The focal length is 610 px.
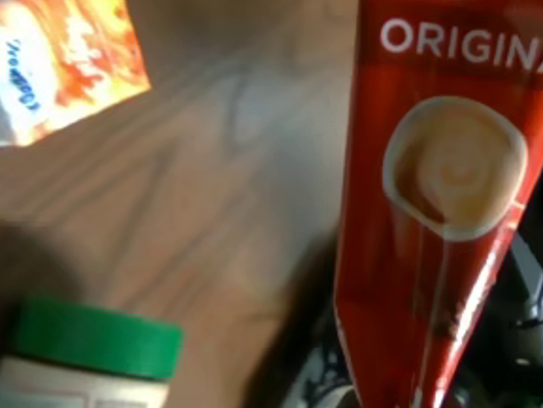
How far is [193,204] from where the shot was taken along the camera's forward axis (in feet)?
1.256

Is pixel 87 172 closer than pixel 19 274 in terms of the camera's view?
No

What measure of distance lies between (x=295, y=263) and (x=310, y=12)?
0.651 ft

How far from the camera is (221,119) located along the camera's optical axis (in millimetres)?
399

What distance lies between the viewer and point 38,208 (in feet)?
0.953

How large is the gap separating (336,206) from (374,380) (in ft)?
1.584

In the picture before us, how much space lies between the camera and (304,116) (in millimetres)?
492

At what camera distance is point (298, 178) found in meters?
0.492

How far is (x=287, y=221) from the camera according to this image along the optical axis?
1.588 feet

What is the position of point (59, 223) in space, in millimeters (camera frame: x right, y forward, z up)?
(-94, 301, -9)

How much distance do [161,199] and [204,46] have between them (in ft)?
0.312

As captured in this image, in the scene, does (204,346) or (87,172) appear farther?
(204,346)

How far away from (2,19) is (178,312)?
19.8 cm

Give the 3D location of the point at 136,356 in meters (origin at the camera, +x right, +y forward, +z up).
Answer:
(-0.052, 0.256, -0.060)

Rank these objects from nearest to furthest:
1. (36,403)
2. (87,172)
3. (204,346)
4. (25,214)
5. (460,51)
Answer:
1. (460,51)
2. (36,403)
3. (25,214)
4. (87,172)
5. (204,346)

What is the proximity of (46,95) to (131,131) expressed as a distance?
0.083 m

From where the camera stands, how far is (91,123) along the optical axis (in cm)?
31.1

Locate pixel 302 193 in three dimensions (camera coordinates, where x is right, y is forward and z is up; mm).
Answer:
(27, 501, 8)

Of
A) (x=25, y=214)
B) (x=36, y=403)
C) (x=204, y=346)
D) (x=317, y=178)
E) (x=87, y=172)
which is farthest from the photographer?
(x=317, y=178)

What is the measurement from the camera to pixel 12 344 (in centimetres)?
26.3

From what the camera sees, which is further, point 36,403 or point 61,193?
point 61,193

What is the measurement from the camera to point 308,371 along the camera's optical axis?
50.6 centimetres

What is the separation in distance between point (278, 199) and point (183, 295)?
11.9cm
